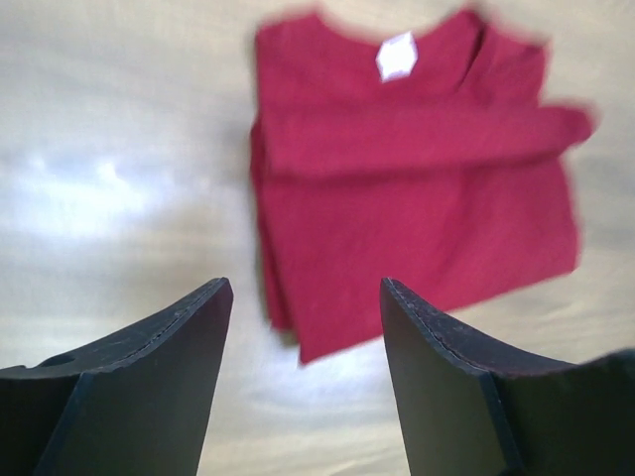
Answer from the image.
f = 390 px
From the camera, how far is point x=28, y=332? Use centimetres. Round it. Estimated at 22 cm.
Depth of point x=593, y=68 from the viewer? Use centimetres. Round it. About 40 cm from the camera.
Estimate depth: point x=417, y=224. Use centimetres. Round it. Roughly 31 cm.
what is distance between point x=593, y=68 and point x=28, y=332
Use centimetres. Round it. Straight line: 54 cm.
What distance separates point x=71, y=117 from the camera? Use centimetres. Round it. Roughly 23 cm.
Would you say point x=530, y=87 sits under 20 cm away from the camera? No
